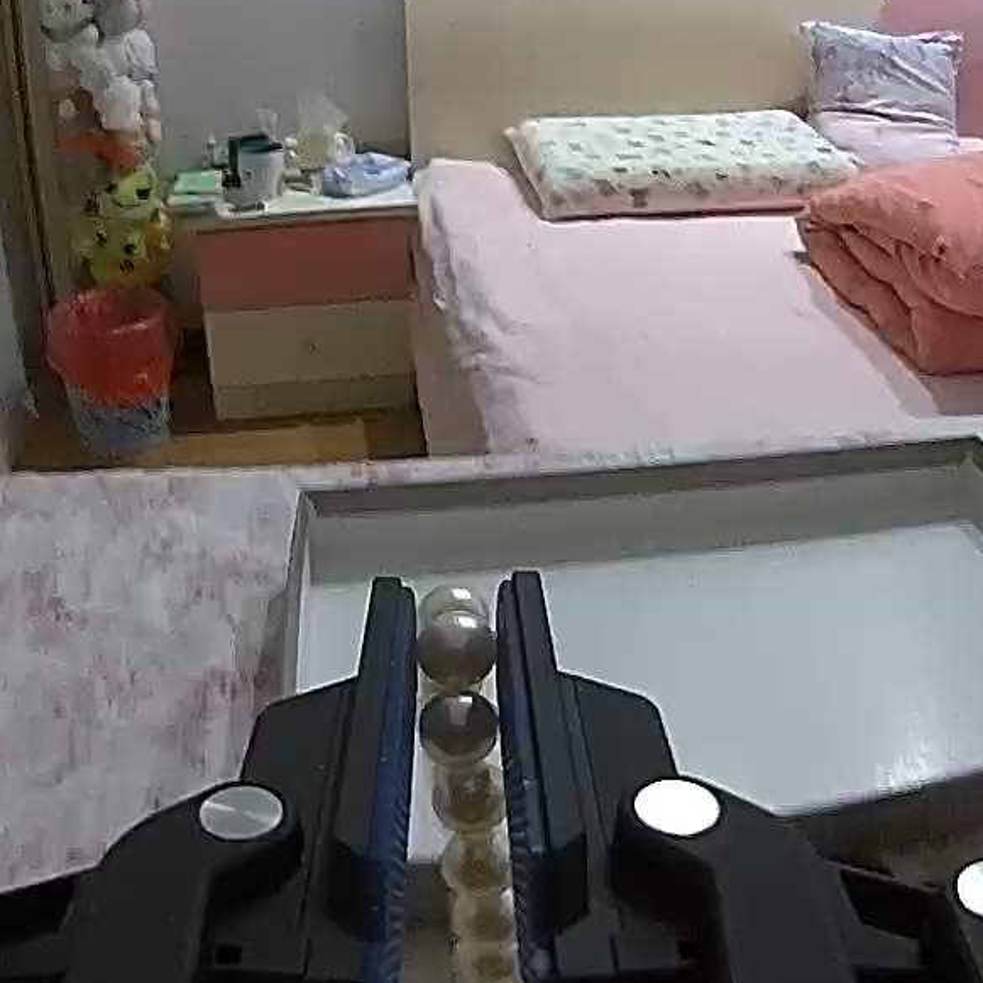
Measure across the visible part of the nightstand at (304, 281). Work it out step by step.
Real size: about 46.7 cm
Edges: (296, 194), (317, 413)
Apparent size = sqrt((317 - 296)^2 + (413 - 194)^2) = 220 px
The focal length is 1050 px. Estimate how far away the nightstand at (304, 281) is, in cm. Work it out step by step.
Depth = focal length * real size / apparent size = 1050 * 46.7 / 220 = 222.9 cm
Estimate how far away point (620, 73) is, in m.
2.290
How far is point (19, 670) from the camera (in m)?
0.378
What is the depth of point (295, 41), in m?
2.254
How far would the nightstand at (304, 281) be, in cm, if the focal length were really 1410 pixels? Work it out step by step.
Depth = focal length * real size / apparent size = 1410 * 46.7 / 220 = 299.3 cm
